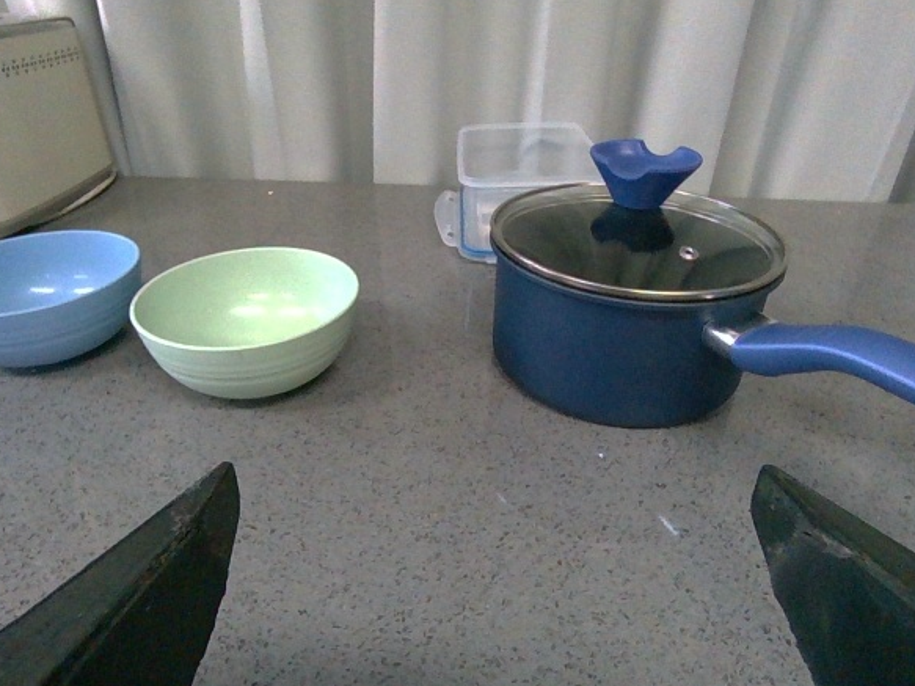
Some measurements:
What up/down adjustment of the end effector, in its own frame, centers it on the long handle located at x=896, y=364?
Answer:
down 5.8 centimetres
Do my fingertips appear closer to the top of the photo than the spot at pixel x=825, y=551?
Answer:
yes
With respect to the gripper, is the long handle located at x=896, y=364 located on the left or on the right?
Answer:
right
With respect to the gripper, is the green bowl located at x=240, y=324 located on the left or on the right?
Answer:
left
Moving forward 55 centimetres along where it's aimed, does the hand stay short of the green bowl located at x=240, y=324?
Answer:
no
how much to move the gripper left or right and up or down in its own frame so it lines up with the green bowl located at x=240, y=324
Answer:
left 14.1 centimetres; down 13.6 centimetres
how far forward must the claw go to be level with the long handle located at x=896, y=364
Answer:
~12.7 centimetres
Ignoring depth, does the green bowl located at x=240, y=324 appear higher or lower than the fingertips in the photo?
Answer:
higher
